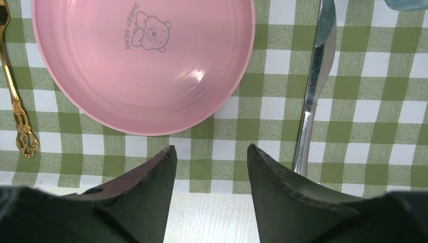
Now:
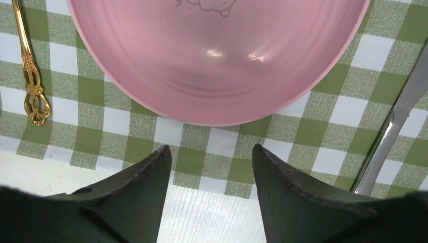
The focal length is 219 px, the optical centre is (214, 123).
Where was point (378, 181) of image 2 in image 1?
[311, 161]
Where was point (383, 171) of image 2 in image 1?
[313, 152]
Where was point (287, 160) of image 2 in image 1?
[235, 155]
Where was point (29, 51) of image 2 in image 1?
[17, 98]
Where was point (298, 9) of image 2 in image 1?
[214, 39]
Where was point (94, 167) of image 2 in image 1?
[78, 186]
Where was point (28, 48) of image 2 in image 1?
[16, 97]
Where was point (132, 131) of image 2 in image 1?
[107, 151]
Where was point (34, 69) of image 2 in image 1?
[22, 112]
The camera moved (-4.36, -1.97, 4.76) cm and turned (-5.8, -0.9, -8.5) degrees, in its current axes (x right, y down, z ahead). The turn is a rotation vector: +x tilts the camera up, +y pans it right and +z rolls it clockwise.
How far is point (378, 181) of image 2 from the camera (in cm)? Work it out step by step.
In image 1: (311, 161)
Lens distortion: small
Corrected for the turn = (311, 161) rotated by (5.8, 0.9, 8.5) degrees = (309, 153)
Disparity in x = 309 - 378 = -69 px
Pixels from centre = 309 - 214 = 95 px
Depth = (focal length * move right - pixels from centre * move ahead) / disparity = (219 * (-4.36) - 95 * 4.76) / (-69) = (-954.84 - 452.2) / (-69) = -1407.04 / (-69) = 20.4 cm
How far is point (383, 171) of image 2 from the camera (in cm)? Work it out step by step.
In image 1: (313, 152)
Lens distortion: small
Corrected for the turn = (313, 152) rotated by (5.8, 0.9, 8.5) degrees = (312, 144)
Disparity in x = 312 - 383 = -71 px
Pixels from centre = 312 - 214 = 98 px
Depth = (focal length * move right - pixels from centre * move ahead) / disparity = (219 * (-4.36) - 98 * 4.76) / (-71) = (-954.84 - 466.48) / (-71) = -1421.32 / (-71) = 20.0 cm
